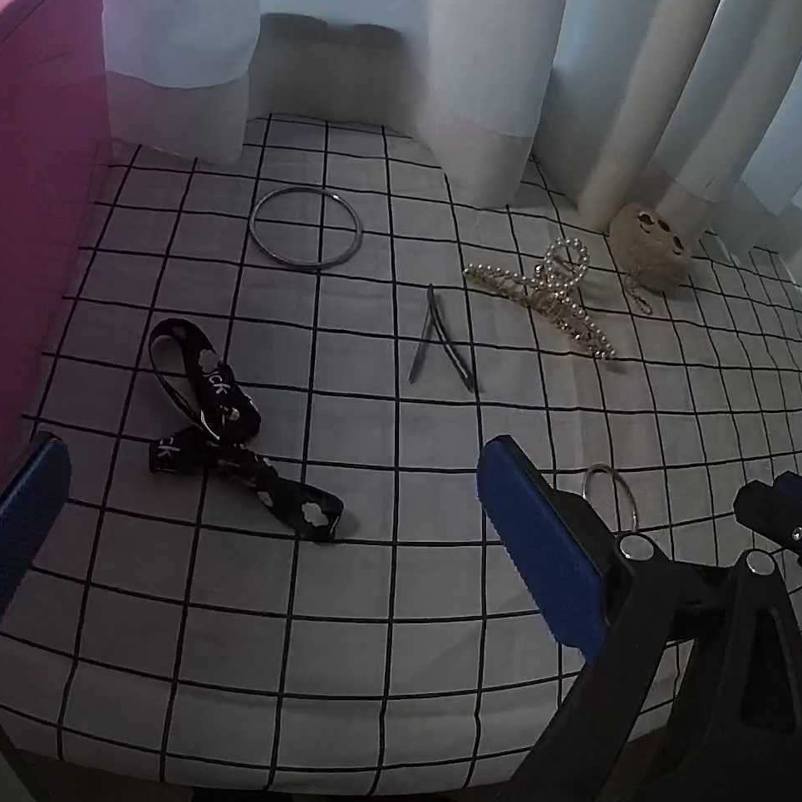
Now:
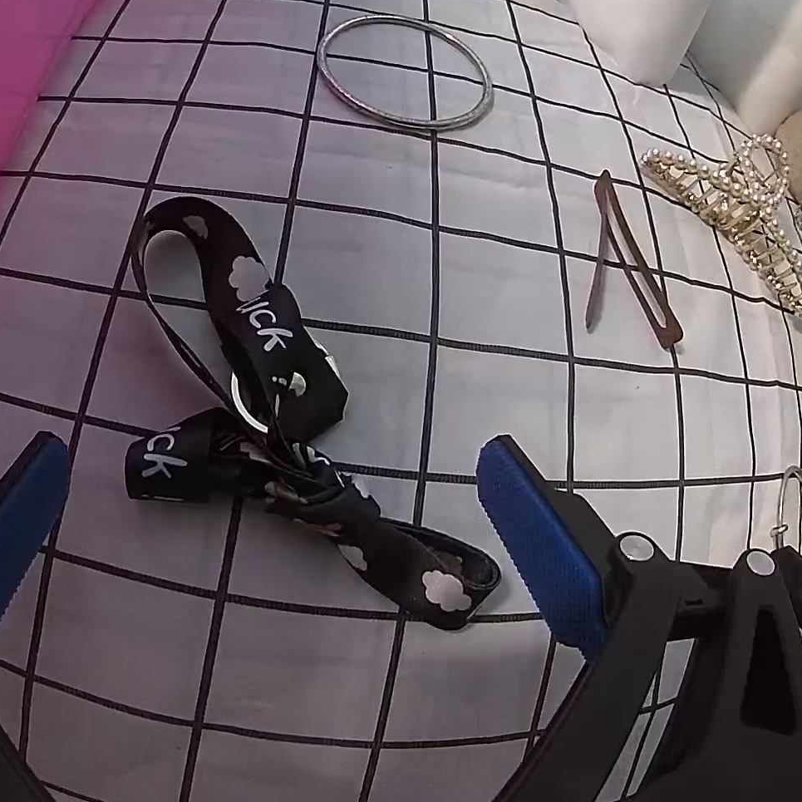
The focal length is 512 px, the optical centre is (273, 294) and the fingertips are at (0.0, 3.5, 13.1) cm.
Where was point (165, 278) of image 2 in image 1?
[163, 361]
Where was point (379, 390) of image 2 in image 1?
[279, 417]
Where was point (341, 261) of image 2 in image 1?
[259, 350]
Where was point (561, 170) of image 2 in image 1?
[403, 285]
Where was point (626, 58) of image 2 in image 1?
[472, 192]
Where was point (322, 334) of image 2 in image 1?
[248, 389]
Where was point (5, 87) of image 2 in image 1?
[56, 241]
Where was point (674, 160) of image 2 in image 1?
[486, 269]
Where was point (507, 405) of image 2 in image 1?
[355, 425]
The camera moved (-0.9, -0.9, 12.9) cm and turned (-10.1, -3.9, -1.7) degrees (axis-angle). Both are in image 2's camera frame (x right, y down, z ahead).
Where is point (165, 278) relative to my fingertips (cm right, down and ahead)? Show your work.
Match in image 1: (163, 361)
Lens distortion: small
Corrected for the turn = (163, 361) rotated by (10.1, 3.9, 1.7) degrees = (199, 267)
Disparity in x = 199 - 165 = 34 px
Pixels from centre = 199 - 273 = -74 px
Depth = (focal length * move right - pixels from centre * move ahead) / disparity = (512 * (-0.9) - (-74) * 12.9) / 34 = (-460.8 - (-954.6)) / 34 = 493.8 / 34 = 14.5 cm
Right of the camera = (x - centre x) * depth / focal length = (165 - 273) * 14.5 / 512 = -3.1 cm
Down from the camera = (y - centre y) * depth / focal length = (278 - 294) * 14.5 / 512 = -0.5 cm
Offset = (right, down, depth) - fingertips = (-3.1, -0.5, 14.5) - (0.0, 3.5, 13.1) = (-3.1, -4.0, 1.4) cm
Would the fingertips close on that exact spot? no
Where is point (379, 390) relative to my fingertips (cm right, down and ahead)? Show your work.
Match in image 1: (279, 417)
Lens distortion: small
Corrected for the turn = (279, 417) rotated by (10.1, 3.9, 1.7) degrees = (311, 325)
Disparity in x = 311 - 379 = -68 px
Pixels from centre = 311 - 273 = 38 px
Depth = (focal length * move right - pixels from centre * move ahead) / disparity = (512 * (-0.9) - 38 * 12.9) / (-68) = (-460.8 - 490.2) / (-68) = -951 / (-68) = 14.0 cm
Right of the camera = (x - centre x) * depth / focal length = (379 - 273) * 14.0 / 512 = 2.9 cm
Down from the camera = (y - centre y) * depth / focal length = (390 - 294) * 14.0 / 512 = 2.6 cm
Offset = (right, down, depth) - fingertips = (2.9, 2.6, 14.0) - (0.0, 3.5, 13.1) = (2.9, -0.9, 0.9) cm
Would the fingertips close on that exact spot? maybe
